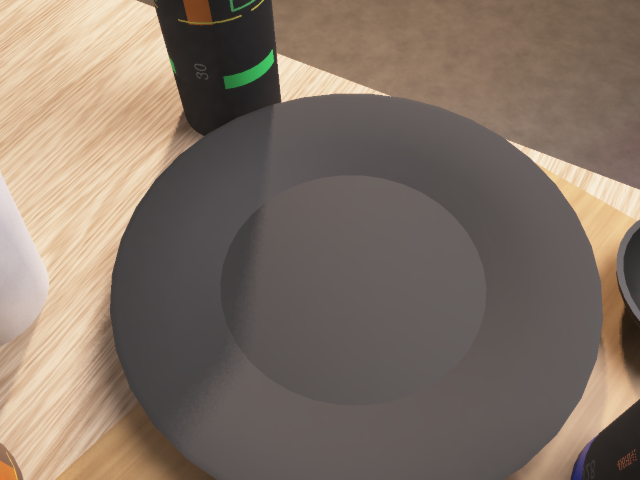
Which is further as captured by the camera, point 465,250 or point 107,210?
point 107,210

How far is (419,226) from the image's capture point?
1.042 feet

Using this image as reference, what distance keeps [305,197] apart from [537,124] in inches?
53.40

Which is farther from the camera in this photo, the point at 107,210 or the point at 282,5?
the point at 282,5

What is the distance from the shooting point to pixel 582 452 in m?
0.251

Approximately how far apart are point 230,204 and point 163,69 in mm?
133

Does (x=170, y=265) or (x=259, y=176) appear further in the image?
(x=259, y=176)

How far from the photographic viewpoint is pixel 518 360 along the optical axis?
268 millimetres

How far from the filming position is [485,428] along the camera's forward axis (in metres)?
0.249

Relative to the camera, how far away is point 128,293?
283 mm

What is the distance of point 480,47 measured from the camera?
1709mm

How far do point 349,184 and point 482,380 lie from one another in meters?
0.126

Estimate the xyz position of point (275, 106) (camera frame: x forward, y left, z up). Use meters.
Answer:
(0.347, 0.025, 0.076)

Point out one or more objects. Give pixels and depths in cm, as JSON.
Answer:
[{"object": "plate", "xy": [356, 297], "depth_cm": 29.5}]

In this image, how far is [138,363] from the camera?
0.863 ft

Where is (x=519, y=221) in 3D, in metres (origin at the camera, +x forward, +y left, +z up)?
(0.308, -0.100, 0.009)

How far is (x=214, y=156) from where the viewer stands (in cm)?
33.2

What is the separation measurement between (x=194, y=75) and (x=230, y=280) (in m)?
0.112
